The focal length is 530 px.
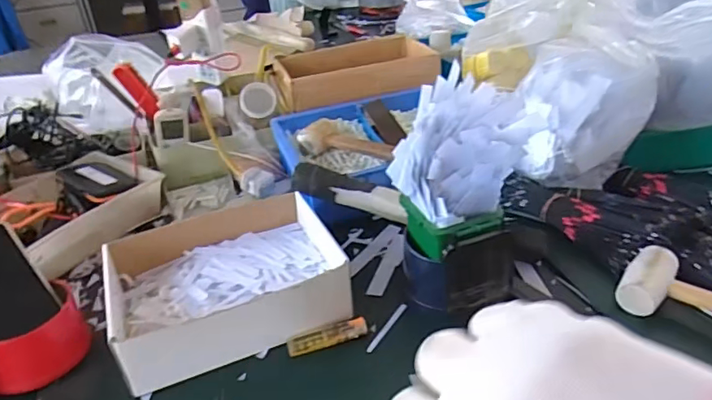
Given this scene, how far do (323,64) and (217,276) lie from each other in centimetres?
52.7

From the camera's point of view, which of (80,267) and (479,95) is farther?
(80,267)

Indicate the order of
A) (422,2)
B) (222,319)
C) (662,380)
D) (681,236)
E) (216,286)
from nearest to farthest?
(662,380) → (222,319) → (216,286) → (681,236) → (422,2)

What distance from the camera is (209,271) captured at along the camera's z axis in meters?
0.62

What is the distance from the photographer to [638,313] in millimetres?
560

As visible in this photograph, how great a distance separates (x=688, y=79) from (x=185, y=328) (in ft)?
2.37

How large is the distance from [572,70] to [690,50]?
15.1 cm

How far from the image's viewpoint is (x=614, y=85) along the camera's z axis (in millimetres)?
712

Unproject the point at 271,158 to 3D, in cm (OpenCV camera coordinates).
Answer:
(-13.8, -6.7, 86.8)

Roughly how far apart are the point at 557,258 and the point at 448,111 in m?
0.30

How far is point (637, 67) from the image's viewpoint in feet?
2.28

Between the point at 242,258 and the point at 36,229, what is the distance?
35.7 centimetres

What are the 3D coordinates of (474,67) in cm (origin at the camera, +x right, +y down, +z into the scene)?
(21.0, -23.6, 94.4)

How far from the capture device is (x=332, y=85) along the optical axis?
896 millimetres

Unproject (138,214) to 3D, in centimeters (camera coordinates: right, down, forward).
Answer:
(-31.7, 2.1, 77.4)

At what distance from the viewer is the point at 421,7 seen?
153.8cm

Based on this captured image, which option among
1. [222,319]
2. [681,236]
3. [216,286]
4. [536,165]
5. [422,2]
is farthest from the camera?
[422,2]

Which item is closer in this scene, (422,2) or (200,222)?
(200,222)

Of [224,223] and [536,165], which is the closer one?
[224,223]

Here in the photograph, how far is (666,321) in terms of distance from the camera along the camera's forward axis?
1.932ft

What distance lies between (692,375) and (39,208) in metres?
0.78

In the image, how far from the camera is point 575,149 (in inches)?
28.83

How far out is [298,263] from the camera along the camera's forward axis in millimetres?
627
